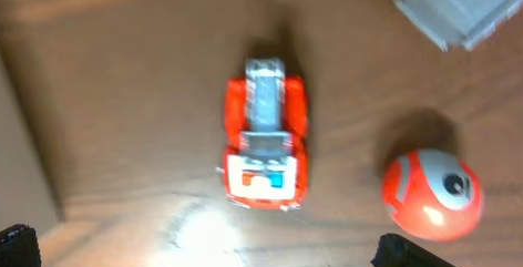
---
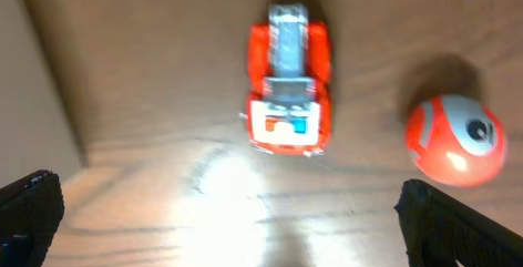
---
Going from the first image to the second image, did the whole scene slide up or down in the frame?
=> up
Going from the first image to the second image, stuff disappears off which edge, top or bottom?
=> top
